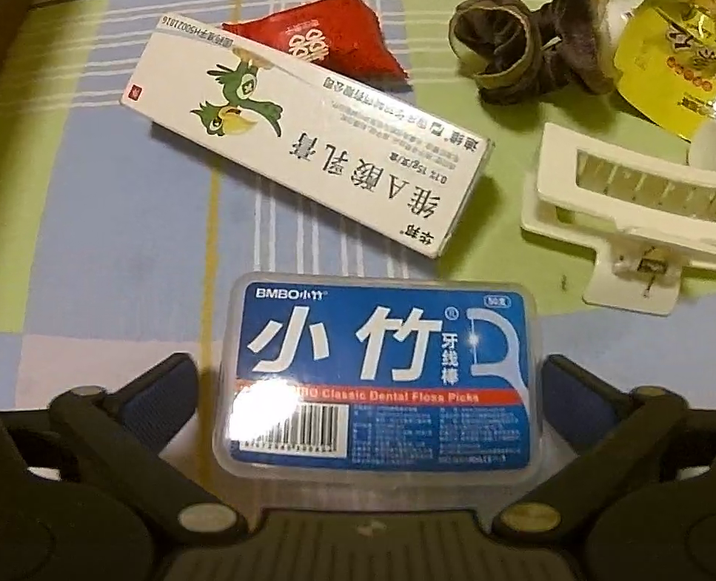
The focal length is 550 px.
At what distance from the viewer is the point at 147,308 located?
17.7 cm

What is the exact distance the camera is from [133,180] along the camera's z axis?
19.2 centimetres

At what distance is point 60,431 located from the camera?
0.279 ft

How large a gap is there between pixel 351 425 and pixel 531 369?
0.158 feet

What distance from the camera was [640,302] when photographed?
0.172 metres

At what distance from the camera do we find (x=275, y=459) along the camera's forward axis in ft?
0.426

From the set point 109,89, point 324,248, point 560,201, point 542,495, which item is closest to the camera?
point 542,495

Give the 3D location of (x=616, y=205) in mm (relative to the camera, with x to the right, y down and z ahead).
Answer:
(81, -25, 158)

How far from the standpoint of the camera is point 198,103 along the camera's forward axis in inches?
6.72

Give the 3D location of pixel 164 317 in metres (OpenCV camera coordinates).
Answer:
(-0.064, 0.010, 0.176)

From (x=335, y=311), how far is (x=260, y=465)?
0.044 m

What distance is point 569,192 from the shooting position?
0.529 feet

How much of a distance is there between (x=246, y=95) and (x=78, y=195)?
3.13 inches

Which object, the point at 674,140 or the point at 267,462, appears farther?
the point at 674,140

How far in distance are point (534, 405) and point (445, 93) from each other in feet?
0.426

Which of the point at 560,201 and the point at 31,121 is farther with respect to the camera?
the point at 31,121

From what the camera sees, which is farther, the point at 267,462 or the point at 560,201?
the point at 560,201

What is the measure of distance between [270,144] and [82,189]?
0.083 metres

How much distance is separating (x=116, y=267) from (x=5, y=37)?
0.144 m

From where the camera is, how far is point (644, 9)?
0.186m

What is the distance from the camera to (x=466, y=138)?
15.5 centimetres

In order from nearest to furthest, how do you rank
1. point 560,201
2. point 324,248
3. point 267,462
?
point 267,462 → point 560,201 → point 324,248

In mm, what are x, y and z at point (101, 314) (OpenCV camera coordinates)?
(-88, 10, 176)
